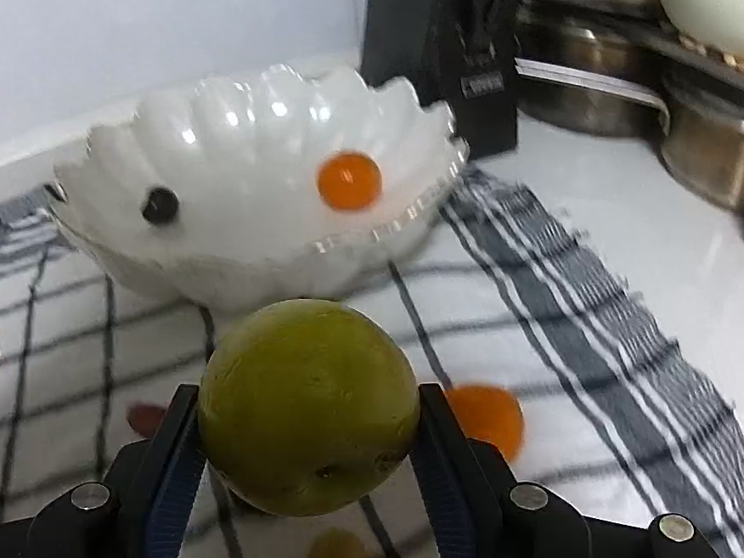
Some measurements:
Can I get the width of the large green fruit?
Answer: 1.8 inches
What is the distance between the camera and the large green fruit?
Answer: 3.7 inches
